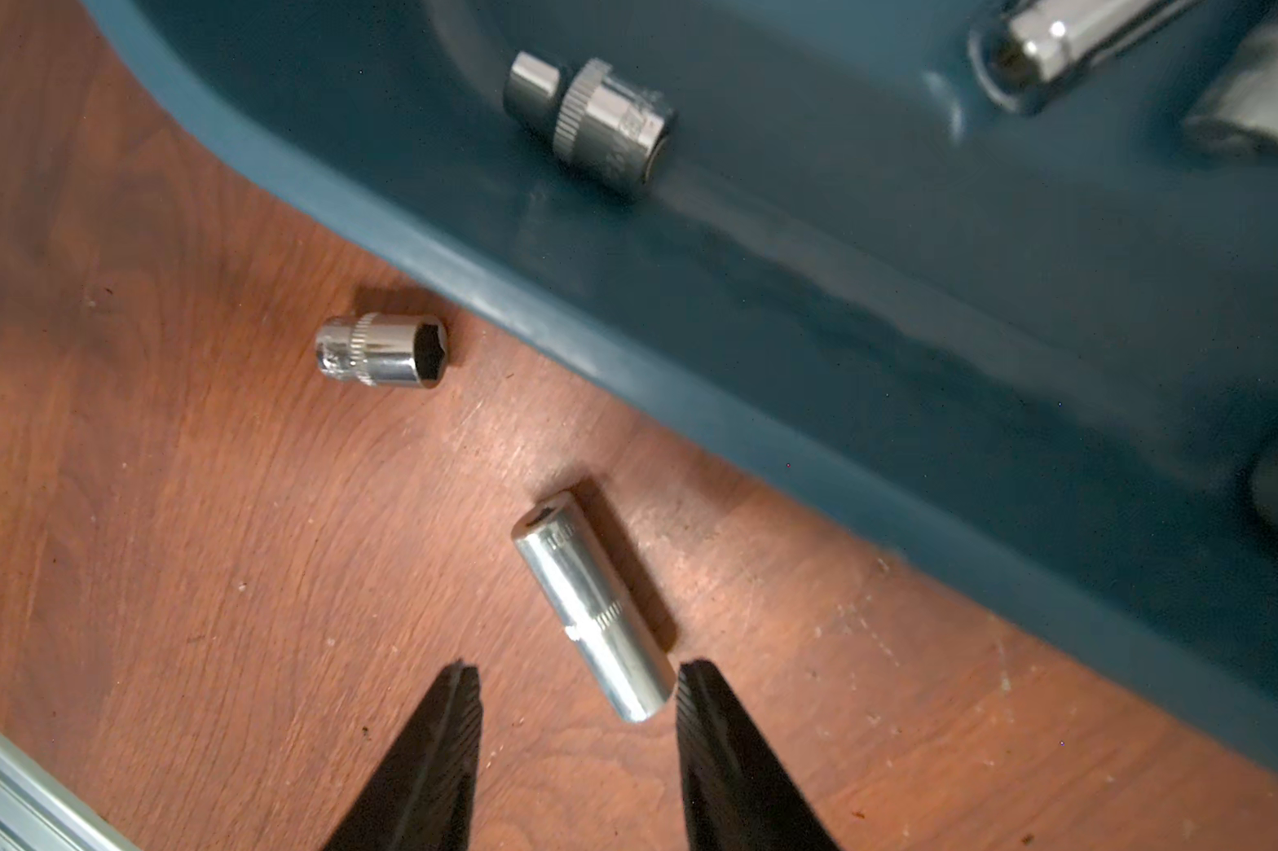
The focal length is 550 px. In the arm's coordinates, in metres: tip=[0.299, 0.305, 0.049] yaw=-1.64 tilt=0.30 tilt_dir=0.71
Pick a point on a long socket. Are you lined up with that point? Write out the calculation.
Long socket: pixel (591, 609)
Spot straight below the gripper: (617, 609)
Gap right in the image ≈ -0.005 m
Gap up in the image ≈ 0.001 m
Image right, in the arm's axes = (cos(yaw), sin(yaw)) = (cos(-1.64), sin(-1.64)) = (-0.069, -0.998)
Image up, in the arm's axes = (-sin(yaw), cos(yaw)) = (0.998, -0.069)
Move = gap right · image right + gap up · image up = -0.005 · (-0.069, -0.998) + 0.001 · (0.998, -0.069) = (0.001, 0.005) m
Target = tip + move = (0.299, 0.305) + (0.001, 0.005) = (0.300, 0.310) m
Length of the move = √(0.001² + 0.005²) = 0.005 m
Lined up (within 0.02 m)? 0.005 < 0.02, so yes
